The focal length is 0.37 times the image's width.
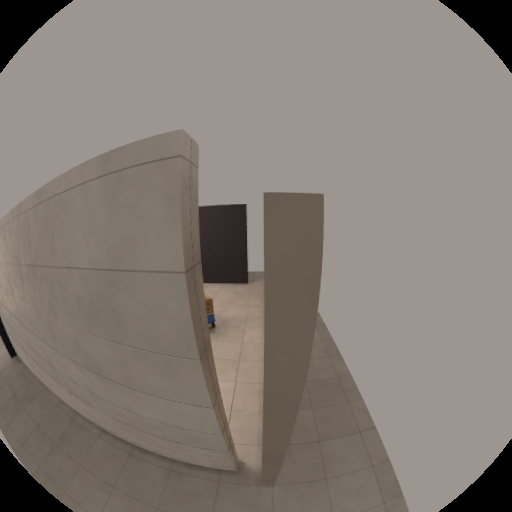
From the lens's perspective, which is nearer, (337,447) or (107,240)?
(107,240)

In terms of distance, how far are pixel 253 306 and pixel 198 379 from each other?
2.668m

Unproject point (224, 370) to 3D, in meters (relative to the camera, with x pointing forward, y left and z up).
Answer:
(1.605, 0.308, -1.121)

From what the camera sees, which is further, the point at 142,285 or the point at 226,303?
the point at 226,303

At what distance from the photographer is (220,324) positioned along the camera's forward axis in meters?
2.469

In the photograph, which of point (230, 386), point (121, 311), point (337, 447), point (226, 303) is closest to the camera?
point (121, 311)

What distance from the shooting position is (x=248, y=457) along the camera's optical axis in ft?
2.366

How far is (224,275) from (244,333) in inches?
77.21

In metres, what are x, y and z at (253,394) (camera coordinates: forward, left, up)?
(1.312, 0.021, -1.177)

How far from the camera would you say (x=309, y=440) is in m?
0.824

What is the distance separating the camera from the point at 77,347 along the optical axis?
43.2 cm

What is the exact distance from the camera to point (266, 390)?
0.995 feet

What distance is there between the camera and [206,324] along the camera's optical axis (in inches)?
18.19

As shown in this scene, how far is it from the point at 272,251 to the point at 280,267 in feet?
0.080

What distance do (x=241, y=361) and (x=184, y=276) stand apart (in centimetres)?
175.1

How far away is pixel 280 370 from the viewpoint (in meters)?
0.290

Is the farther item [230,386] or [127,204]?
[230,386]

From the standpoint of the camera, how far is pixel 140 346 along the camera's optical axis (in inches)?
15.49

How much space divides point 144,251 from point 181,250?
0.287 ft

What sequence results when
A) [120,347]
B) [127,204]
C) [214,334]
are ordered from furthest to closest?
[214,334]
[120,347]
[127,204]

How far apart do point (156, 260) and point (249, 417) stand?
142.8cm

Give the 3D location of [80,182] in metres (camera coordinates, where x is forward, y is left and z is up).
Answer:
(0.311, 0.451, 0.189)

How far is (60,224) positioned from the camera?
336mm
